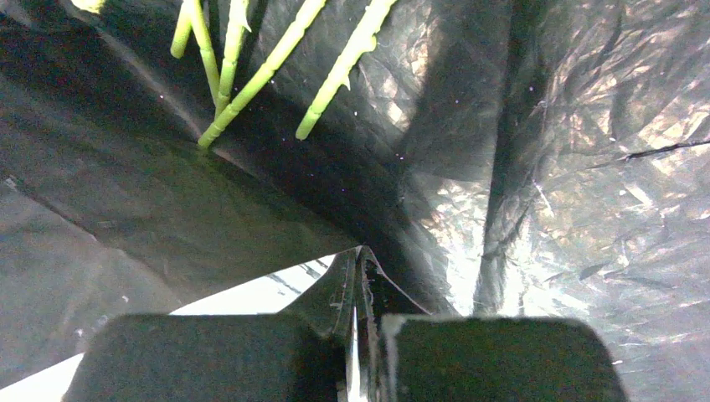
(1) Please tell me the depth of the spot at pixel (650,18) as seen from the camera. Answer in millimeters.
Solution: 80 millimeters.
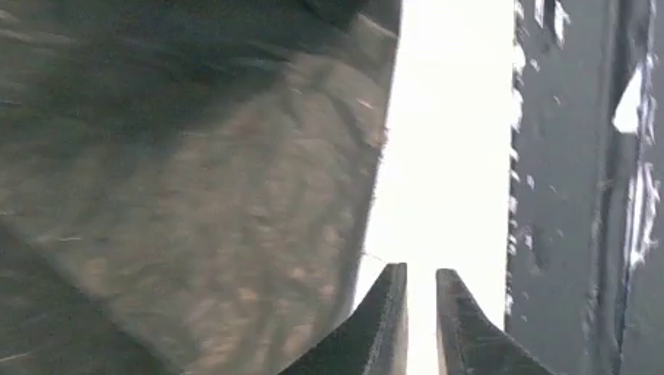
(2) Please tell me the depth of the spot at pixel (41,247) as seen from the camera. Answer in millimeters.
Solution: 271 millimeters.
